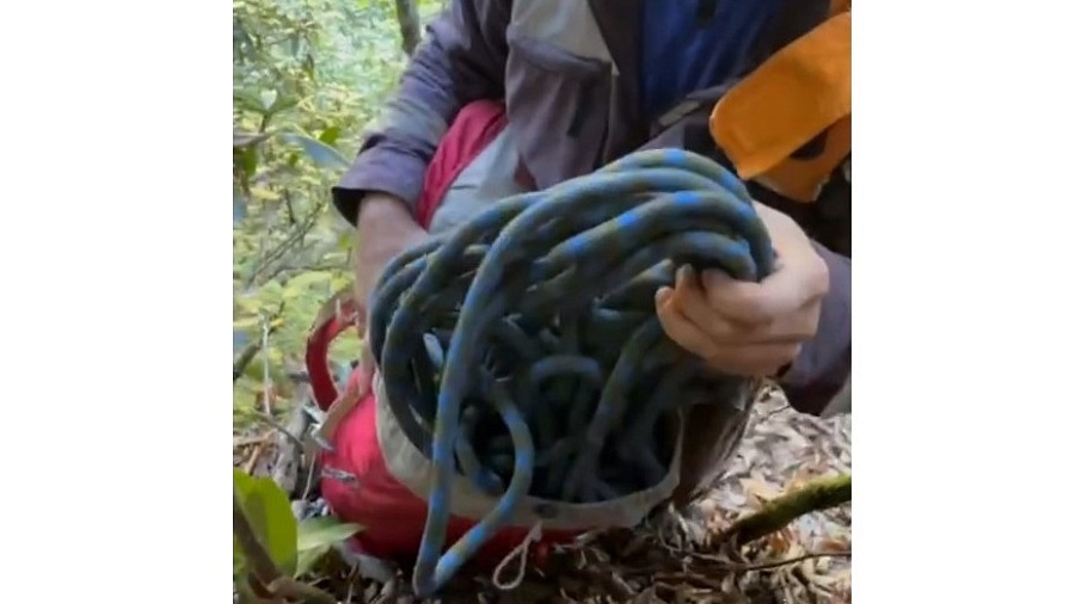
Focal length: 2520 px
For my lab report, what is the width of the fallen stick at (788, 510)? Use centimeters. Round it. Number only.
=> 2
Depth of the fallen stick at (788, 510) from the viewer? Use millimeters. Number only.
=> 1716
